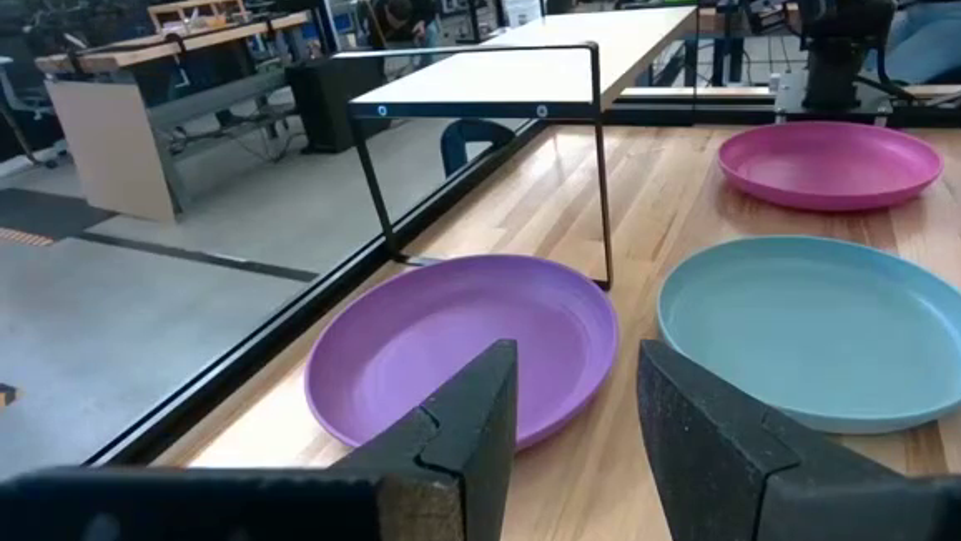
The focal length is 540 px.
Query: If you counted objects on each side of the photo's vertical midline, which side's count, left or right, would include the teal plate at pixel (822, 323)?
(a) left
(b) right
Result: (b)
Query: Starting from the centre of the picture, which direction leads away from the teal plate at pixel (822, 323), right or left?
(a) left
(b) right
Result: (a)
